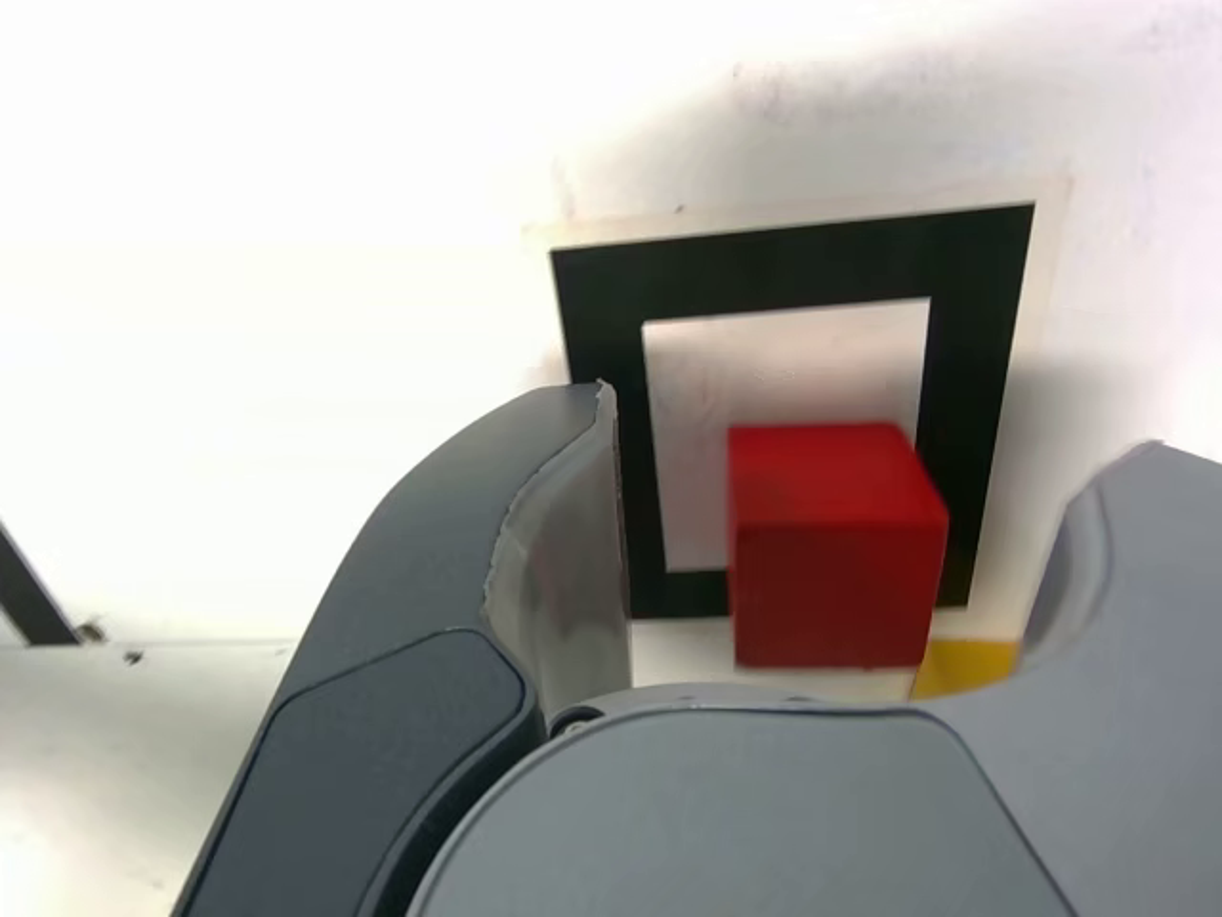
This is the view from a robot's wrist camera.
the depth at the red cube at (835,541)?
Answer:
5.6 in
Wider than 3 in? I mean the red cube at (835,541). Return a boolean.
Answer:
false
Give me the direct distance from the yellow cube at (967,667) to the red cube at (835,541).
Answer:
3.6 in
